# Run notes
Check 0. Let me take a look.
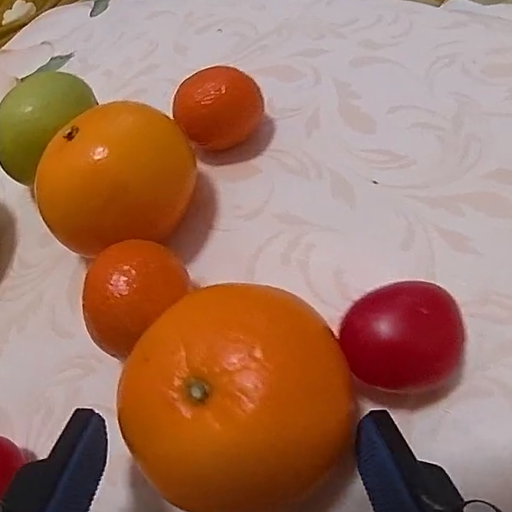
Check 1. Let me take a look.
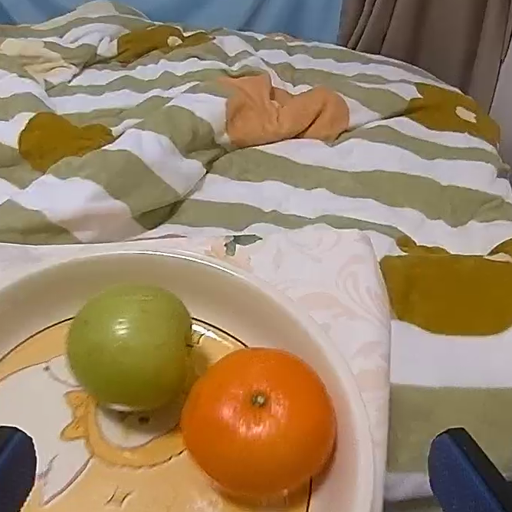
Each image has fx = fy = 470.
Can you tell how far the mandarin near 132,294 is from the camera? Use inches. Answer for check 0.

roughly 5.1 inches

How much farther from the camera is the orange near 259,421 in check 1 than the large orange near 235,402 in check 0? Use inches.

2.5 inches

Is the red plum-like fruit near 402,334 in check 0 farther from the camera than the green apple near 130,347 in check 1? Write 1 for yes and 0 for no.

0

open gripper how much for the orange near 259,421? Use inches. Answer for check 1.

roughly 2.1 inches

